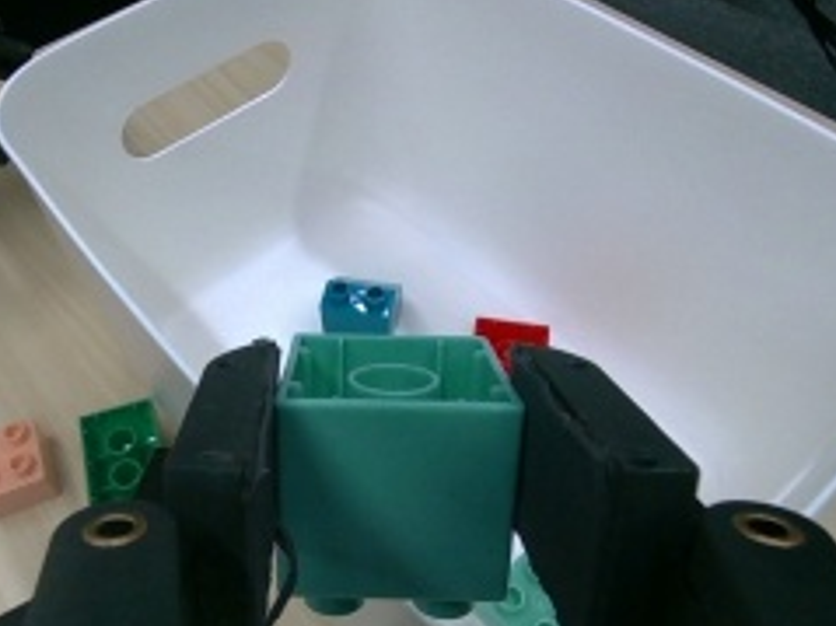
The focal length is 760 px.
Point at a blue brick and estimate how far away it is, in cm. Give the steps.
Position in the image: (358, 306)
Opposite edges: (323, 304), (396, 313)
Apparent size = √((396 - 323)² + (313 - 304)²) = 74 px
Real size ≈ 3.2 cm
Depth = focal length × real size / apparent size = 760 × 3.2 / 74 = 32.9 cm
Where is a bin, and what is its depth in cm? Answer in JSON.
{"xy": [641, 162], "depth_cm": 27.1}
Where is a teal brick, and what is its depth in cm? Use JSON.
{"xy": [393, 459], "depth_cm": 9.6}
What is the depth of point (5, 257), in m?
0.41
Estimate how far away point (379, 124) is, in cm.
36.4
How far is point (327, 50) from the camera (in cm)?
33.6
